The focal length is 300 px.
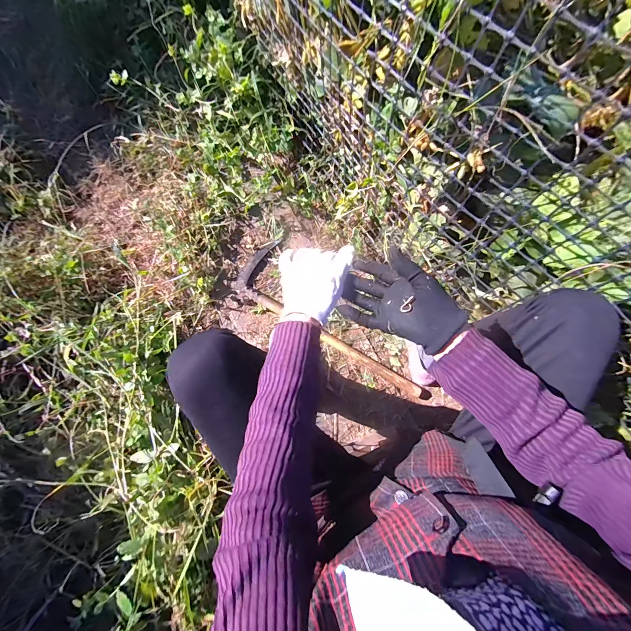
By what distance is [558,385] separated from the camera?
0.403 m

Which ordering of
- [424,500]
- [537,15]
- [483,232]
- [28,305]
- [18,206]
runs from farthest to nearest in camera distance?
[18,206] > [28,305] > [483,232] > [537,15] > [424,500]

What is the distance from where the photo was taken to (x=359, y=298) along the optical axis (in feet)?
1.389

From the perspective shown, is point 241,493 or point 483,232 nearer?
point 241,493

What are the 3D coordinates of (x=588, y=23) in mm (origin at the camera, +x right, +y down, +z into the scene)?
(253, -271, 279)

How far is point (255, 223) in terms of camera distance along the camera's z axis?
0.926m

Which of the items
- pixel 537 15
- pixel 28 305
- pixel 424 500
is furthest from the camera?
pixel 28 305

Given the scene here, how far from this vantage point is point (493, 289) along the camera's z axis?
1.906 ft

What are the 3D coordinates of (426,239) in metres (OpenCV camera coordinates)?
(0.234, -0.159, 0.634)

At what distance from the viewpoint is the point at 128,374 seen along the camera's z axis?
70.0 centimetres

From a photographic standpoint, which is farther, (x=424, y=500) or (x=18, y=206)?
(x=18, y=206)

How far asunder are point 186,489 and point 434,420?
576 millimetres

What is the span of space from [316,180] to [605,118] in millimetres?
745

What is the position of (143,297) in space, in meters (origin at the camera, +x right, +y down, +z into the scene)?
(-0.439, -0.045, 0.771)

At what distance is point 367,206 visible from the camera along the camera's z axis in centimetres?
80.6

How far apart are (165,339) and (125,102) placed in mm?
721

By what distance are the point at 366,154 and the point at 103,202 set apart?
811mm

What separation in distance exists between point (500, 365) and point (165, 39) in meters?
1.111

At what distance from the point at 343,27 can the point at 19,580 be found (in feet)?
3.533

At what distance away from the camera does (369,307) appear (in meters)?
0.414

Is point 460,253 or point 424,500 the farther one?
point 460,253

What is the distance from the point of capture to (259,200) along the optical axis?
944 millimetres

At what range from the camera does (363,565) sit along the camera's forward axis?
23.1 centimetres
